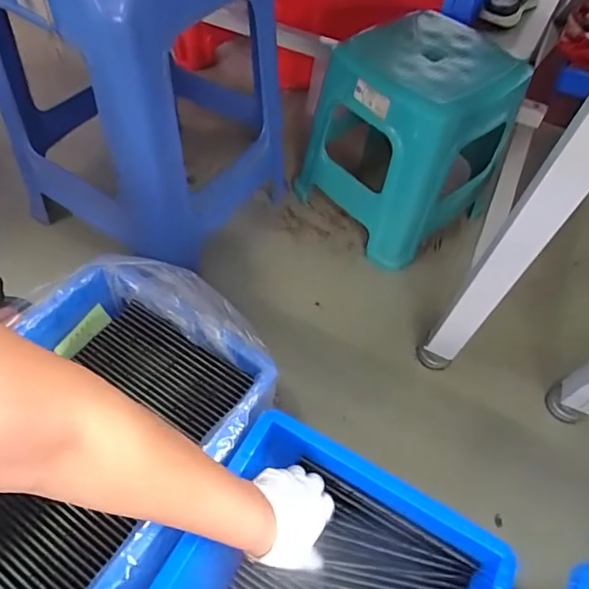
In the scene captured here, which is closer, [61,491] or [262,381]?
[61,491]

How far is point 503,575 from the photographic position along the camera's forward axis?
0.491m

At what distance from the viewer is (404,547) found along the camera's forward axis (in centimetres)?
53.3

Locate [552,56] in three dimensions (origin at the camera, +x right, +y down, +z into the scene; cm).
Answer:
(49.4, -45.6, 96.0)

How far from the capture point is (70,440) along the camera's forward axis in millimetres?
273

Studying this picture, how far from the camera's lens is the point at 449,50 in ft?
2.337

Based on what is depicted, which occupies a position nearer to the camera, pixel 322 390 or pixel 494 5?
pixel 322 390

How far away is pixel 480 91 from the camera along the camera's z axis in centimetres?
66.5

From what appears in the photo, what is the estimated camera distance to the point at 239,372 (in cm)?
60.5

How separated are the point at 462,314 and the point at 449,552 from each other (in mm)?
282

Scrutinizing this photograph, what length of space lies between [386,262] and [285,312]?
20.2cm

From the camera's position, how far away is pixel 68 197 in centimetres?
70.8

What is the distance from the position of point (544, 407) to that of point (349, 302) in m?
0.331

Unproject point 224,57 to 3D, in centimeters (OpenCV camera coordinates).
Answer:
(-17.9, -59.3, 120.5)

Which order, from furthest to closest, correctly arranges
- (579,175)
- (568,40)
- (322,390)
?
(568,40)
(322,390)
(579,175)

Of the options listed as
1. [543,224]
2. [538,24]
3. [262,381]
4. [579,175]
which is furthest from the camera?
[538,24]

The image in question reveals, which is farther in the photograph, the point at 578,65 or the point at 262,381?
the point at 578,65

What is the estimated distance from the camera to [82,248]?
940mm

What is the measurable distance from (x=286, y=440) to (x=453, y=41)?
61.8 centimetres

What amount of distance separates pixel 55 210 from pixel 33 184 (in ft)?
0.247

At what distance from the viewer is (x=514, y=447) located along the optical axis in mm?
697

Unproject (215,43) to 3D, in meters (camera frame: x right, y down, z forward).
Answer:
(-0.189, -0.596, 1.142)

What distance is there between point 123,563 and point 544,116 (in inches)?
36.34
